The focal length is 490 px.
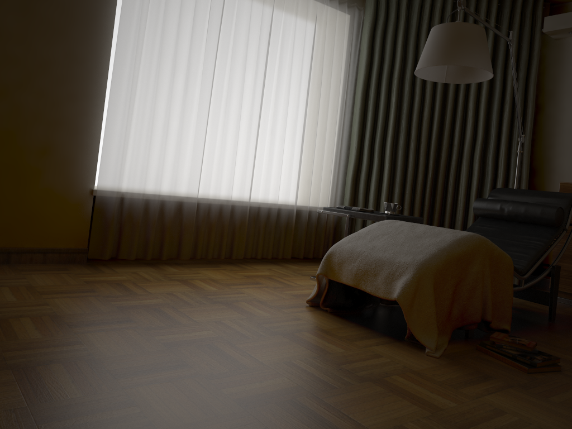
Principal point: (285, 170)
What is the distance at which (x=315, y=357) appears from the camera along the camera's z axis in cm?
191

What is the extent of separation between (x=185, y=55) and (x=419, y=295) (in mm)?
2258

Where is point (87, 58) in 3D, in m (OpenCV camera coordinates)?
(-1.25, -0.70, 3.12)

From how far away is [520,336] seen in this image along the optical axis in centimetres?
257

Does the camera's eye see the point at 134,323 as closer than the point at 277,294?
Yes

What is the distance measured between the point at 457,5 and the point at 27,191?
3.70 m

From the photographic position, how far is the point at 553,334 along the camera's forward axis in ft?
8.79

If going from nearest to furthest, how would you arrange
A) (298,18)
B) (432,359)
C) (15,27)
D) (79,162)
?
(432,359)
(15,27)
(79,162)
(298,18)

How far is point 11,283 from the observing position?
249cm

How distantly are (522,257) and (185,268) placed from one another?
2.13m

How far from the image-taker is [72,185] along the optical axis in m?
3.10

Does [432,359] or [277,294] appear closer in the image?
[432,359]

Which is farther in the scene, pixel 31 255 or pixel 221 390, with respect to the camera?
pixel 31 255

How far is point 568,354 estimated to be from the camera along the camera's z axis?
2327 millimetres

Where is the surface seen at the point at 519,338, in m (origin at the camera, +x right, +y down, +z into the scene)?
(1.06, 0.76, 2.23)

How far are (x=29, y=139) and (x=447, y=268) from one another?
8.04 feet

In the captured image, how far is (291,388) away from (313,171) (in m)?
2.73

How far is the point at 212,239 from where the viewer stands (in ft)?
11.9

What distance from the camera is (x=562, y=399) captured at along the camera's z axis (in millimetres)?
1762

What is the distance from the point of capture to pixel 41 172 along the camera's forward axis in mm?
2988

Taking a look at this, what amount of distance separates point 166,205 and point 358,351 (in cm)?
184

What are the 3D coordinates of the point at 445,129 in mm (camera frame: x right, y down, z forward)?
(1393, -351, 4310)

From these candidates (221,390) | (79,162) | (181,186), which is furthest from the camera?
(181,186)
